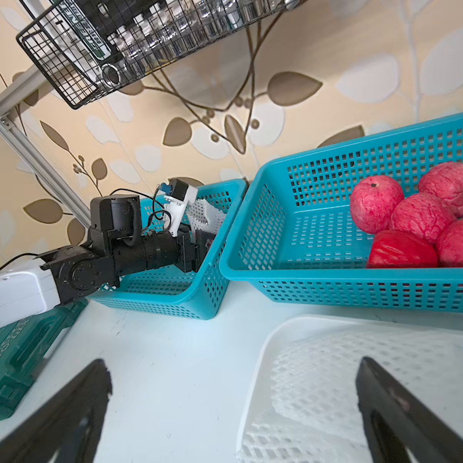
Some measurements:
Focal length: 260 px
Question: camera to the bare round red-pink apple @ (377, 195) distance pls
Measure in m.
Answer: 0.358m.

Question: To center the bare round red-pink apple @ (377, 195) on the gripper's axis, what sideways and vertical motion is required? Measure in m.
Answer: Right 0.204m, down 0.035m.

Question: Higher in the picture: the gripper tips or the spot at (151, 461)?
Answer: The gripper tips.

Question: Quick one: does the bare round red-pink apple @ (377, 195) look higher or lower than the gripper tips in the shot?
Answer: Higher.

